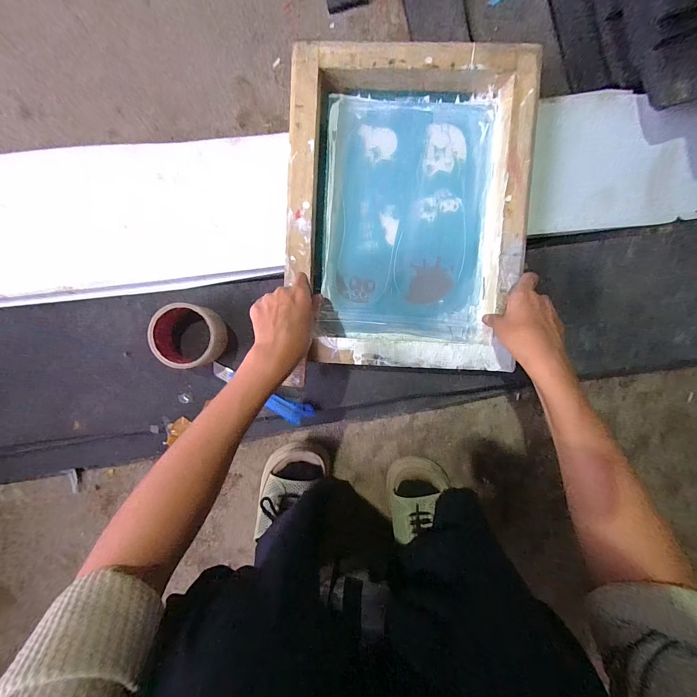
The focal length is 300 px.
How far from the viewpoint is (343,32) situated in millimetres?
486

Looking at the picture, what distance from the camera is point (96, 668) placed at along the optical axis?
162 millimetres

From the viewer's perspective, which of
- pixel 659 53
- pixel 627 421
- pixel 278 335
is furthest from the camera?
pixel 627 421

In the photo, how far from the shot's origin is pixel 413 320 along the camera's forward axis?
1.460ft

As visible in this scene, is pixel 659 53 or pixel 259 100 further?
pixel 259 100

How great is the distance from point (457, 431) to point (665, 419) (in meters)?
0.340

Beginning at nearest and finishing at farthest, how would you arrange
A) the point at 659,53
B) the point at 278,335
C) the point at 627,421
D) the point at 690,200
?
the point at 278,335 < the point at 659,53 < the point at 690,200 < the point at 627,421

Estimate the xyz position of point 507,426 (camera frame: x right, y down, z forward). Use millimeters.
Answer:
(268, 132, 511)

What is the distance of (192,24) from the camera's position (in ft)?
1.578

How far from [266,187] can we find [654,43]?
529 mm

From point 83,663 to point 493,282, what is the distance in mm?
488

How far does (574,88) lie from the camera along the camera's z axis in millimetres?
458

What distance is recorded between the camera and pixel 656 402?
498mm

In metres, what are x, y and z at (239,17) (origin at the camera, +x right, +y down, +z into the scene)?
(-0.174, -0.529, 0.483)

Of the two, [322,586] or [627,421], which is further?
[627,421]

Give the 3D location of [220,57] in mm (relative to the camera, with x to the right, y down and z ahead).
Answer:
(-204, -464, 482)

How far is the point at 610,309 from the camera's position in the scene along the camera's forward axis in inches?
17.09

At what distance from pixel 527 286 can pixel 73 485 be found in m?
0.737

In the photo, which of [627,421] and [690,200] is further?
[627,421]

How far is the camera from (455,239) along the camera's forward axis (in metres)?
0.433

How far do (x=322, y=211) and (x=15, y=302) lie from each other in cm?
45.0

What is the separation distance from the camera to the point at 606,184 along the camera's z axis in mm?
435

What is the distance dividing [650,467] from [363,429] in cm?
49.4
